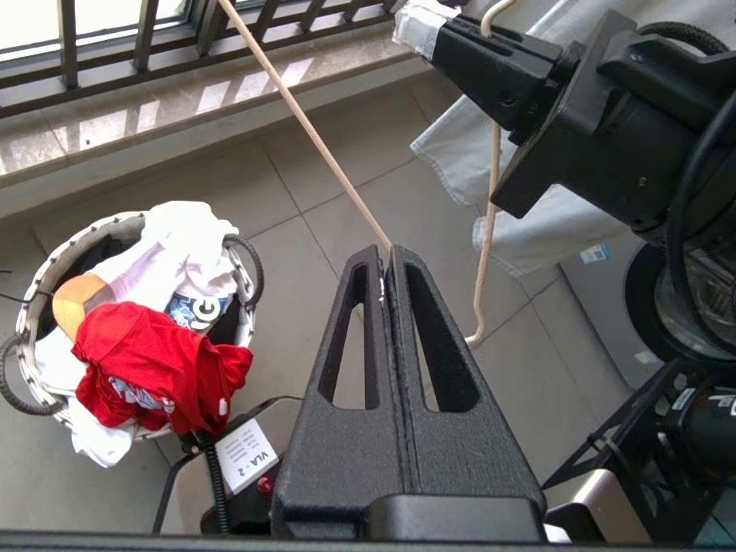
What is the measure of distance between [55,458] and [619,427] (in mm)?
1063

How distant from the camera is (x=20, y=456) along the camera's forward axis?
0.979 m

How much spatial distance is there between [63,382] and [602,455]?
76.3 centimetres

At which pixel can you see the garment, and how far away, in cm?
[154, 365], 72.8 cm

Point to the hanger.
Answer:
(307,123)

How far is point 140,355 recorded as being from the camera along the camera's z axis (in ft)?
2.374

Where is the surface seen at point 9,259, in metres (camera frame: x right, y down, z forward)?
(-0.789, -0.036, 1.046)

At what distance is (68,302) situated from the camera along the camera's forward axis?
0.770 metres

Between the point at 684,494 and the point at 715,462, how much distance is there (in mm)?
54

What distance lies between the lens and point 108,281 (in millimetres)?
797

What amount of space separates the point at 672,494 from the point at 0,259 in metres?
1.271

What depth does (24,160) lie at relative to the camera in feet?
2.807

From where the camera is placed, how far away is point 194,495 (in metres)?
0.880

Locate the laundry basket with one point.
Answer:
[49, 265]

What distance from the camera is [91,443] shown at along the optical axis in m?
0.740

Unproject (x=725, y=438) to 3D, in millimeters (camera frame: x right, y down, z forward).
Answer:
(381, 174, 548)

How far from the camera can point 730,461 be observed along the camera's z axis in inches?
21.71
